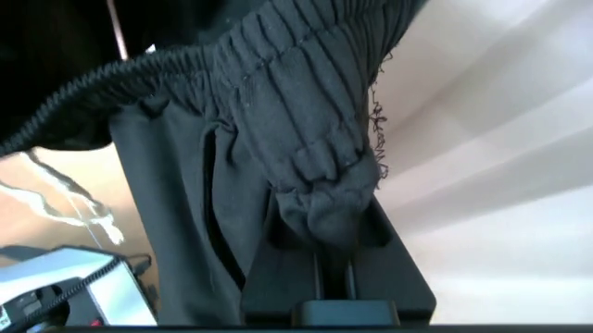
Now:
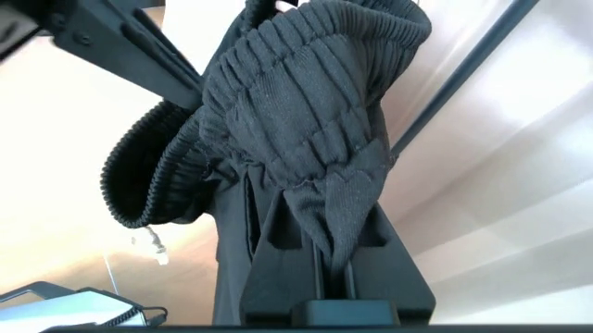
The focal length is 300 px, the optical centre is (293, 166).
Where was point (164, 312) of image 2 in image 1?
[148, 258]
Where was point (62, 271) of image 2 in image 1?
[36, 230]
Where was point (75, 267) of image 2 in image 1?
[49, 225]
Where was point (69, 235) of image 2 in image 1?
[34, 194]
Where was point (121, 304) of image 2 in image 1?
[101, 257]
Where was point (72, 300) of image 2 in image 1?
[49, 259]
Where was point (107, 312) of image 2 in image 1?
[88, 265]
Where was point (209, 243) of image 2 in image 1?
hidden
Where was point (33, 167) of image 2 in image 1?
out of view
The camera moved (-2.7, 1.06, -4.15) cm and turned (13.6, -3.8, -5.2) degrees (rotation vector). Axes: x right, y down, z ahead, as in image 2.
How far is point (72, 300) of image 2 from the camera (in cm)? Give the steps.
Same point in image 1: (49, 259)
Lens distortion: small
With the camera's turn undone = (49, 259) rotated by (-13.6, 3.8, 5.2) degrees = (48, 313)
Parallax in x = 48 - 72 = -24 px
Pixels from centre = 48 - 293 = -245 px
Depth = (focal length * move right - pixels from centre * move ahead) / parallax = (300 * (-2.7) - (-245) * (-4.15)) / (-24) = (-810 - 1016.75) / (-24) = -1826.75 / (-24) = 76.1 cm
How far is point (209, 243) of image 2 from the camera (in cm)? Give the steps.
Same point in image 1: hidden, so can't triangulate
Depth: about 118.6 cm
